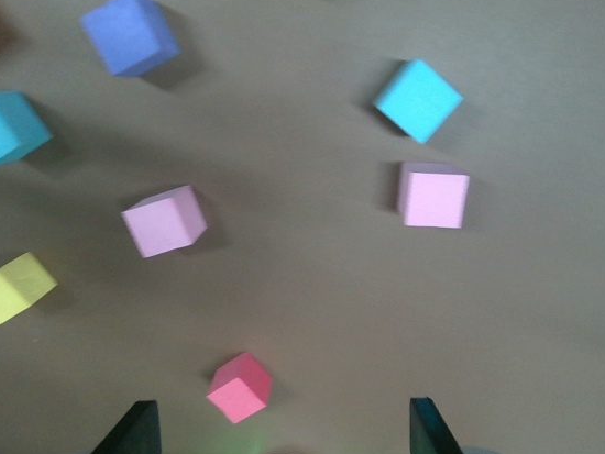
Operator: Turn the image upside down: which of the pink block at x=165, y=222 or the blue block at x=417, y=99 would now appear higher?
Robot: the pink block
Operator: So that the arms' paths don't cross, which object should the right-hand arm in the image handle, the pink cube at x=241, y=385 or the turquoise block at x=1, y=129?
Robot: the pink cube
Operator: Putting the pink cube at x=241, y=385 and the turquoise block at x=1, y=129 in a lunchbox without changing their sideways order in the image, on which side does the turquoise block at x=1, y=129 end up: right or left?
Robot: left
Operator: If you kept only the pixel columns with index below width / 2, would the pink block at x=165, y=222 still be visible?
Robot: yes
